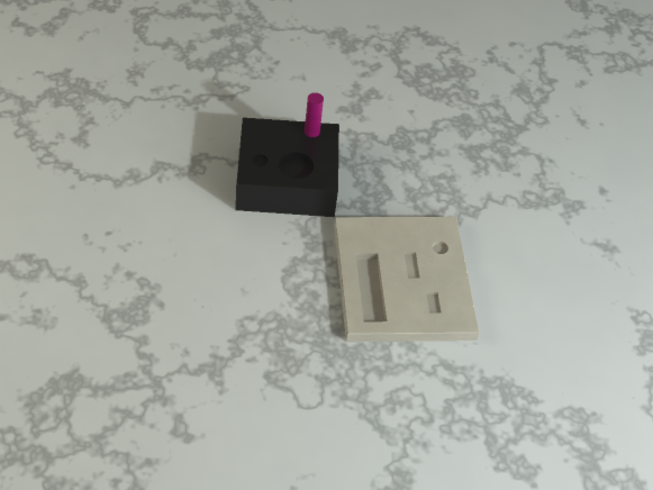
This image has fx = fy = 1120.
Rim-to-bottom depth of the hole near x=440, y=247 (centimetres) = 0.5
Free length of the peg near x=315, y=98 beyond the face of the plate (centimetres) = 4.2
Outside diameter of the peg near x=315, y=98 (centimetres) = 1.4
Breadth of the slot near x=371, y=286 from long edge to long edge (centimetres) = 1.9
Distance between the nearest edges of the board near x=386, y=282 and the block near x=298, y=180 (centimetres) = 0.9
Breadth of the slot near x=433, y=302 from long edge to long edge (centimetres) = 1.0
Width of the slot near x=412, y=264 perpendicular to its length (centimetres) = 1.0
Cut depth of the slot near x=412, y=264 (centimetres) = 0.3
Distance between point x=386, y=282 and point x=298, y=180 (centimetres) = 11.8
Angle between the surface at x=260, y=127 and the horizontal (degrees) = 0
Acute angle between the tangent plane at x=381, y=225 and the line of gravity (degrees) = 90
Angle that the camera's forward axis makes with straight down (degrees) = 39
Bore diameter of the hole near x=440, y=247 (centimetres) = 1.4
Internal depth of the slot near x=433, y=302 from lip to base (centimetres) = 0.3
